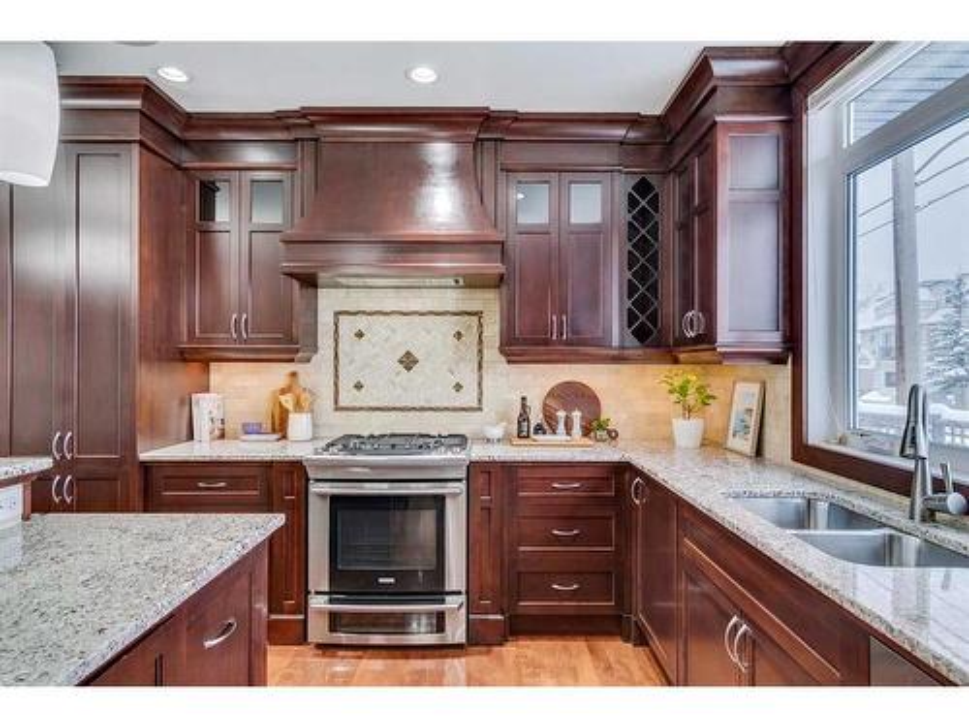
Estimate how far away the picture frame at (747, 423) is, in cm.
290.4
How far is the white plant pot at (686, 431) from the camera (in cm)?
319.6
